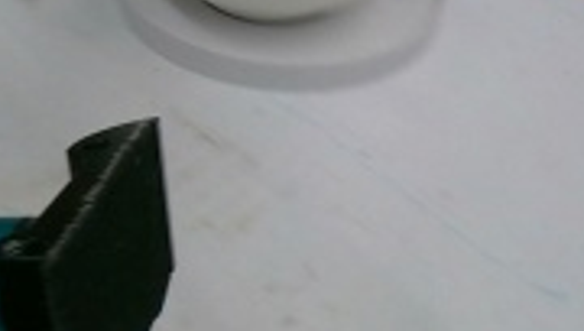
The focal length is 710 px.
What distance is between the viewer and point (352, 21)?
0.34 metres

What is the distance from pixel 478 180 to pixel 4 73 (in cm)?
20.9

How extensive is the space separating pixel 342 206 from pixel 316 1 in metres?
0.10

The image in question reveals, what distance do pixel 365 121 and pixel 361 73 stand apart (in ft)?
0.09

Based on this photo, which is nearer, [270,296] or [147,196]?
[147,196]

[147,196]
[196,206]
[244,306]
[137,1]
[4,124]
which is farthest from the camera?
[137,1]

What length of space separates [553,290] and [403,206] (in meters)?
0.07

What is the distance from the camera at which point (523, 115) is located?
0.32 meters

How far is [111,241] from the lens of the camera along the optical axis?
91mm

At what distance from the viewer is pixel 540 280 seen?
0.26m

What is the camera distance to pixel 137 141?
0.10 meters

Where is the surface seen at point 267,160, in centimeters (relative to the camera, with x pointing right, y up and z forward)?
(-0.9, 0.2, 29.0)

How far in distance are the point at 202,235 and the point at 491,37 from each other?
0.641ft

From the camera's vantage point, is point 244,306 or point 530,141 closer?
point 244,306

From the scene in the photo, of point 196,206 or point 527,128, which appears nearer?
point 196,206

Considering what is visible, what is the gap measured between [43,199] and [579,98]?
244 millimetres

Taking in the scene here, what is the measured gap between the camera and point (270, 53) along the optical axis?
1.047 feet

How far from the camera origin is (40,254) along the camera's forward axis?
7.7cm

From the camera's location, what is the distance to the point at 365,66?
0.33m

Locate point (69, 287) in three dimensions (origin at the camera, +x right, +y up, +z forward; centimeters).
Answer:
(-2.5, -1.4, 7.9)

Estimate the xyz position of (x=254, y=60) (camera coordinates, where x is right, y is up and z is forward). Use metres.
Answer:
(-0.016, 0.046, 0.316)

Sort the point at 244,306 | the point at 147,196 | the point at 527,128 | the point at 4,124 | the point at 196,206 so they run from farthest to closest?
the point at 527,128, the point at 4,124, the point at 196,206, the point at 244,306, the point at 147,196

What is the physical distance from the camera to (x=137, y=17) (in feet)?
1.11
